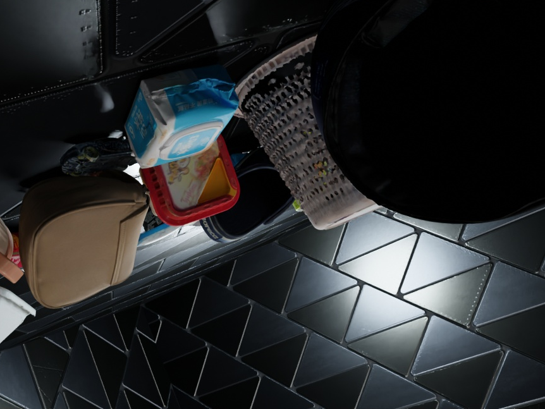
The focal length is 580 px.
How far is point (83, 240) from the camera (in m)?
0.675
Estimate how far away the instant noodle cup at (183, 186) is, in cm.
77.5
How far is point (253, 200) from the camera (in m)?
0.850
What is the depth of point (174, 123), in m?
0.578
